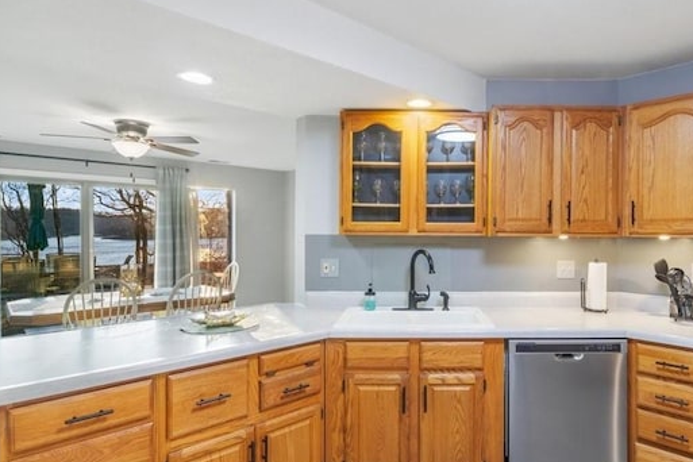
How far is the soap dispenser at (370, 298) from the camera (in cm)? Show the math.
Endpoints: (369, 283), (369, 310)
Real size ≈ 18.0 cm
Size in pixels = 310 - 283 = 27 px
Focal length ≈ 410 px
Distance = focal length · real size / size in pixels = 410 · 18.0 / 27 = 273.3 cm
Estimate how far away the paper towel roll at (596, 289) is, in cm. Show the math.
Endpoints: (596, 261), (596, 311)
Real size ≈ 30.9 cm
Size in pixels = 311 - 261 = 50 px
Distance = focal length · real size / size in pixels = 410 · 30.9 / 50 = 253.4 cm
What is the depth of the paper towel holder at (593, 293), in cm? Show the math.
Endpoints: (597, 275), (597, 312)
Real size ≈ 23.9 cm
Size in pixels = 312 - 275 = 37 px
Distance = focal length · real size / size in pixels = 410 · 23.9 / 37 = 264.8 cm
